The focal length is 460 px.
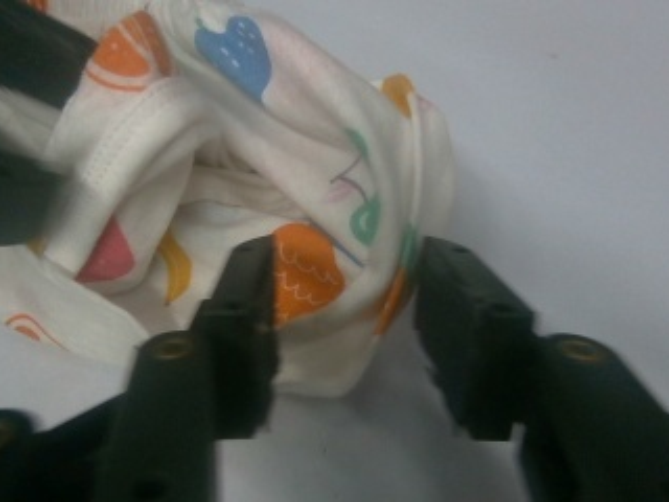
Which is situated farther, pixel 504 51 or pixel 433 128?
pixel 504 51

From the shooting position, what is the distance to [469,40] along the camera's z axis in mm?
175

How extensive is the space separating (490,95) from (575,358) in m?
0.120

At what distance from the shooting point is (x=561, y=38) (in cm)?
17.3

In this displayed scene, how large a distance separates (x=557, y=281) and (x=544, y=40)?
0.097 metres

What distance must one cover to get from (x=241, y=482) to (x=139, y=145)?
8.4 cm

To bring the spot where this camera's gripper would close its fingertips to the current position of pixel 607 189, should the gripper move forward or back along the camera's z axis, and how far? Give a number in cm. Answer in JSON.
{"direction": "forward", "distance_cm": 3.2}

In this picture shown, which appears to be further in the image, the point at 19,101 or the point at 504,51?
the point at 504,51

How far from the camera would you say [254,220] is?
0.355 ft

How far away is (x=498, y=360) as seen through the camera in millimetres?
73

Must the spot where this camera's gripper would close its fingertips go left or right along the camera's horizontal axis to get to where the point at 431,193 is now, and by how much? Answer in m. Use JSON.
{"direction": "right", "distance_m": 0.020}

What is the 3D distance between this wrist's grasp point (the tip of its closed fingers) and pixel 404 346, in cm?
3.0

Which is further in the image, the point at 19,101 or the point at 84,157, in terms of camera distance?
the point at 19,101

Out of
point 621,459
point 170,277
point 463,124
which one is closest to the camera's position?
point 621,459

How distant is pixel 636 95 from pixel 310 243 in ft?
0.442

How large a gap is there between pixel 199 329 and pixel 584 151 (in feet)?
0.448

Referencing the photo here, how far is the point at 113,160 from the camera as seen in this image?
84 millimetres

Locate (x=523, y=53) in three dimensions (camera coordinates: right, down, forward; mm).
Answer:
(69, -72, 171)

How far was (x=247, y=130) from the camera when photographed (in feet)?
0.316

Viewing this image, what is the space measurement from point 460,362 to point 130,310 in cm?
7.1

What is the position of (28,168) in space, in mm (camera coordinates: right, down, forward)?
(-61, -16, 86)

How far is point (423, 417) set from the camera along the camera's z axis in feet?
0.387

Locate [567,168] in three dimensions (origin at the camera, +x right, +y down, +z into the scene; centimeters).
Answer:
(7.3, -2.6, 14.8)

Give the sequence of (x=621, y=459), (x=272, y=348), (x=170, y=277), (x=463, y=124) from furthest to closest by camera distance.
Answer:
(x=463, y=124) > (x=170, y=277) > (x=272, y=348) > (x=621, y=459)

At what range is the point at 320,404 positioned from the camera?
0.120m

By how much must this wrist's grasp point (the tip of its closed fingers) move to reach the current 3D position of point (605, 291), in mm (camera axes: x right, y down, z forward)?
(74, 5, 18)

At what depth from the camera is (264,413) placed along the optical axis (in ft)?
0.249
